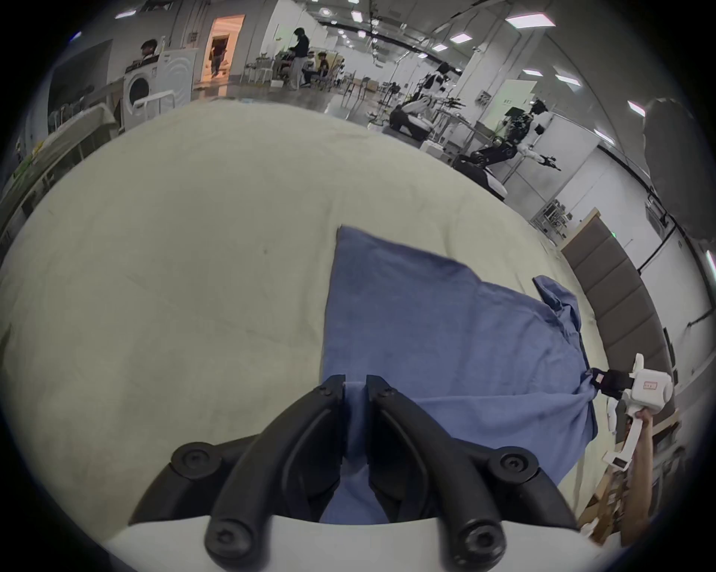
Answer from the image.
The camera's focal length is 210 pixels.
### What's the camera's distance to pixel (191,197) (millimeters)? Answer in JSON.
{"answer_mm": 176}

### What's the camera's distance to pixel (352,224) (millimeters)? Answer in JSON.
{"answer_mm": 236}

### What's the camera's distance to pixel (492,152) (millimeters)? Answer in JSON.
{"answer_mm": 1737}

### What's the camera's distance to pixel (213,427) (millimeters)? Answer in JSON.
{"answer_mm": 86}

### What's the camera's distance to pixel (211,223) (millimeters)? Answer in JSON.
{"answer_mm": 168}

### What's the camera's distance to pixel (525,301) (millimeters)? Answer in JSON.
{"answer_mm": 283}

